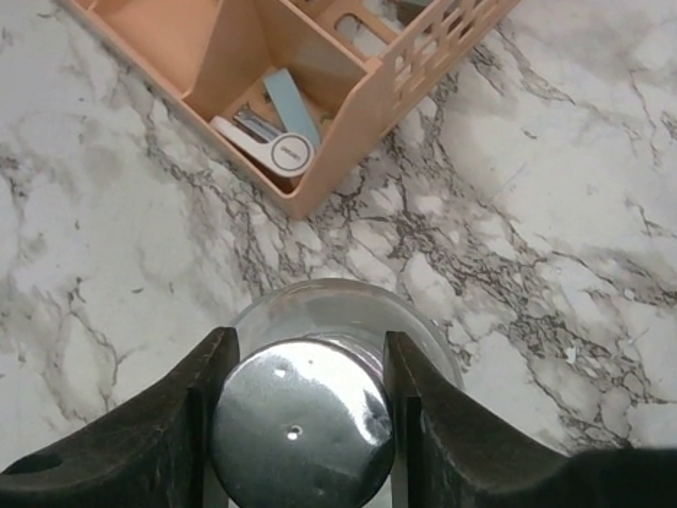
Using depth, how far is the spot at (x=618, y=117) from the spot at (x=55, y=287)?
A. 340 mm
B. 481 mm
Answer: A
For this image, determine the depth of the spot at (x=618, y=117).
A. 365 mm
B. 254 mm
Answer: A
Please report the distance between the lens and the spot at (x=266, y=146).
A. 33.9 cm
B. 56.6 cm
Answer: A
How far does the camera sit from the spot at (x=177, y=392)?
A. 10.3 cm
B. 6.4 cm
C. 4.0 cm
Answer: A
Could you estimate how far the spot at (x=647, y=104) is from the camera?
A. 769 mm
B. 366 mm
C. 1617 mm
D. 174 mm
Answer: B
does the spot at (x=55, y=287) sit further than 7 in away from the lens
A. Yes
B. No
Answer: A
